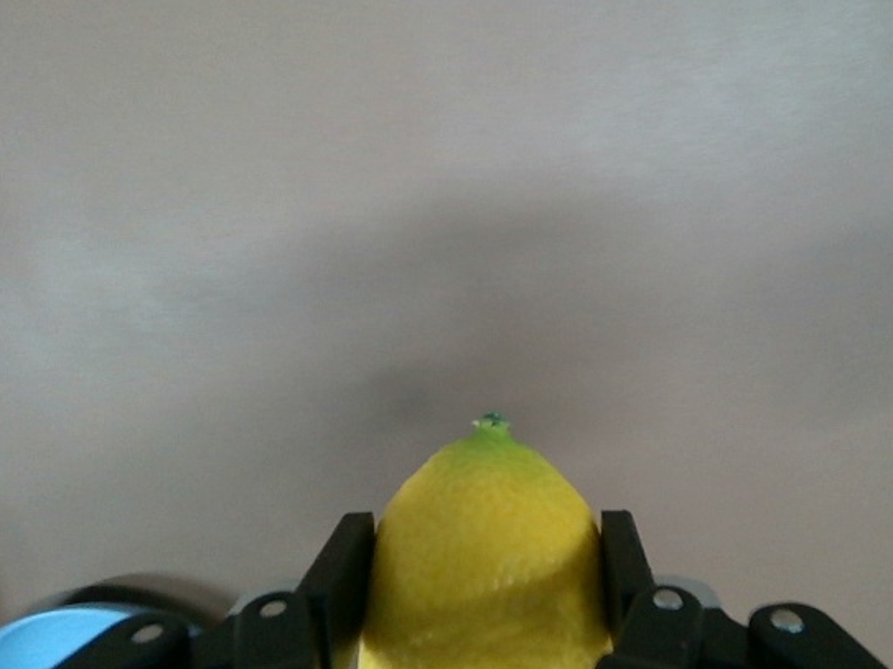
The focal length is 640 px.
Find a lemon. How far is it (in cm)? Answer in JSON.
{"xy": [486, 569], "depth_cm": 13.1}
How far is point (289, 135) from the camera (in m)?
0.31
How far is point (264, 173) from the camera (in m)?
0.31
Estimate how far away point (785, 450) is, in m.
0.32
